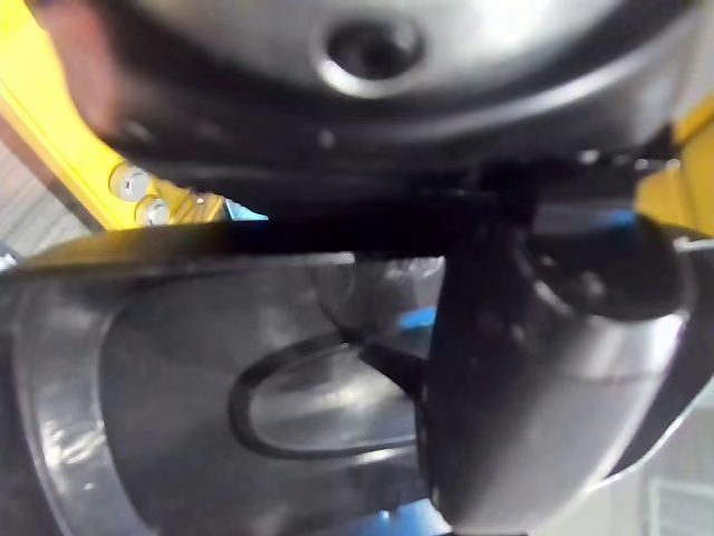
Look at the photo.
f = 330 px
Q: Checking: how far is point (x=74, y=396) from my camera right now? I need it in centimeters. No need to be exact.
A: 12 centimeters
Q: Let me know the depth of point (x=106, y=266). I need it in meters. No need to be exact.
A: 0.07 meters
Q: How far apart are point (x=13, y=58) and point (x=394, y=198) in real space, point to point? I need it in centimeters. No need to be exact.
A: 81 centimeters
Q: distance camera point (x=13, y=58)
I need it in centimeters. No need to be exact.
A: 51 centimeters
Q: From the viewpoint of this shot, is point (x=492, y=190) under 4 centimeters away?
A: no
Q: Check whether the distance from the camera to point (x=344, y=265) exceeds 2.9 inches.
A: yes
